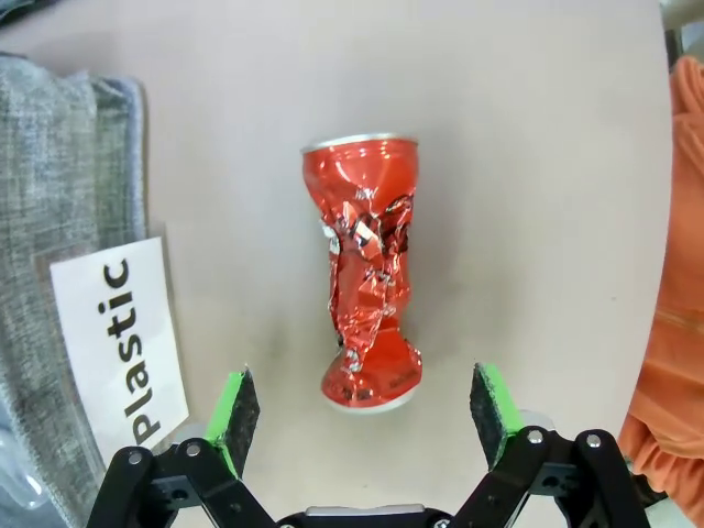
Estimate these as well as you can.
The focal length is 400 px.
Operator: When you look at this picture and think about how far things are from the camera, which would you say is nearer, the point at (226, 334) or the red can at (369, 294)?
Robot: The red can at (369, 294).
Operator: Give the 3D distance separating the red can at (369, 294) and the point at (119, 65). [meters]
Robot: Approx. 0.184 m.
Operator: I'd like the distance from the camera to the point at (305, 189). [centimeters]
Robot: Approx. 19.6 cm.
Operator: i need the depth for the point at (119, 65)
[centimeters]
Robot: Approx. 17.4 cm.
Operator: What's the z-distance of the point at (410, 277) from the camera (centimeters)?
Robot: Approx. 20.9 cm.
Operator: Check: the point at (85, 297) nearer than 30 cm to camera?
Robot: Yes.
